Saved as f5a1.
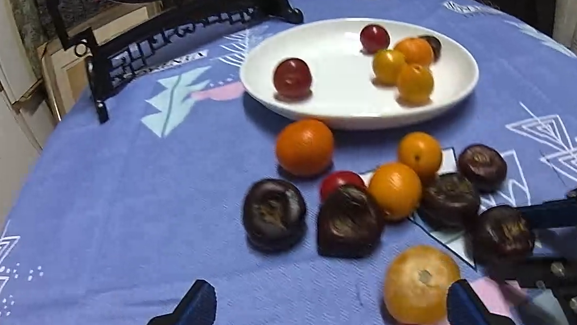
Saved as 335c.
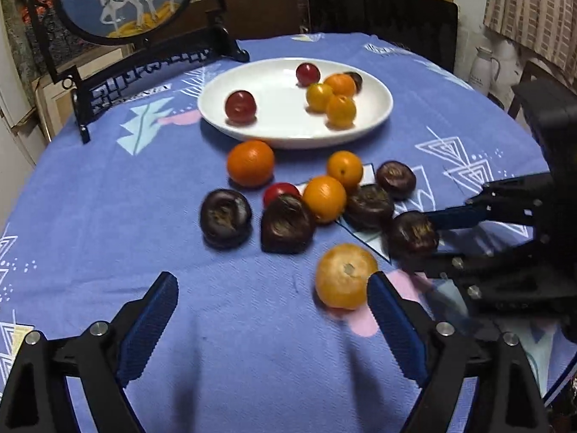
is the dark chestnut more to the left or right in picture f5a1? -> right
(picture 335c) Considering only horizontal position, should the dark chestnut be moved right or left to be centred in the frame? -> left
